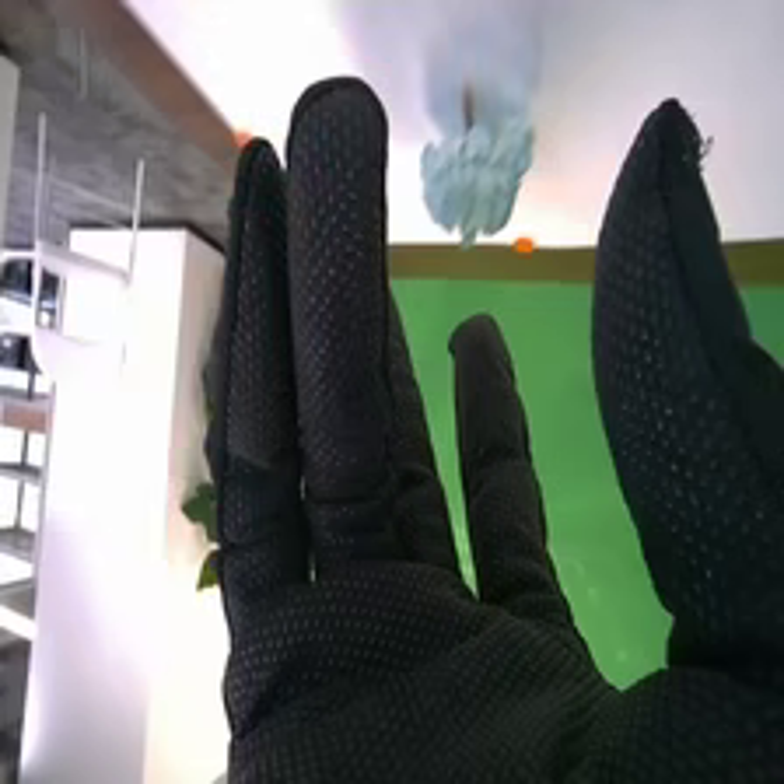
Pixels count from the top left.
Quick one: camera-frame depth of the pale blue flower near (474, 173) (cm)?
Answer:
Approximately 15 cm
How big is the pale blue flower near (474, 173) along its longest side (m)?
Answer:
Approximately 0.04 m
